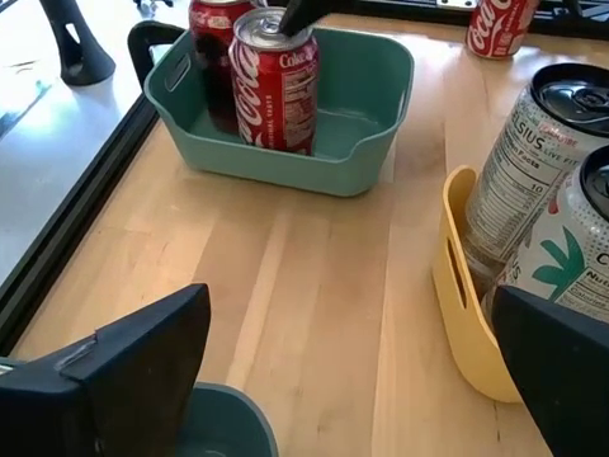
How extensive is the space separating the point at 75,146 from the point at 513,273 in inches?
70.04

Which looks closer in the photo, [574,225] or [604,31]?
[574,225]

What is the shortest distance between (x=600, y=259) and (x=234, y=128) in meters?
0.321

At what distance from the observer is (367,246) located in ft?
1.079

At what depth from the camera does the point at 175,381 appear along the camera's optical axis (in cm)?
8.6

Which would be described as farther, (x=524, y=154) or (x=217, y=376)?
(x=217, y=376)

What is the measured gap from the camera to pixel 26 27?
7.114 ft

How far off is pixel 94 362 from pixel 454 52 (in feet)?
1.806

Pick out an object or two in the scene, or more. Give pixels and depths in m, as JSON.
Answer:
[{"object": "dark blue bin", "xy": [223, 419], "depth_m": 0.202}]

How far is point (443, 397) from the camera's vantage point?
10.17 inches

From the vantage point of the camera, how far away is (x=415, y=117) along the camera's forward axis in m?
0.431

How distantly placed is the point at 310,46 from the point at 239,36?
4.9 cm

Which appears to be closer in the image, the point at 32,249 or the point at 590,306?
the point at 590,306

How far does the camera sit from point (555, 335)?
0.263ft

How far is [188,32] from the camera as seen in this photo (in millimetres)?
364

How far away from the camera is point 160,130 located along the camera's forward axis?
16.12 inches

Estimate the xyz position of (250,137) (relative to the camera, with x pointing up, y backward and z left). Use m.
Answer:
(0.074, -0.337, 0.044)

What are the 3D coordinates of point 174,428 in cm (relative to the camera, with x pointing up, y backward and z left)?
(-4.3, -8.6, 2.8)
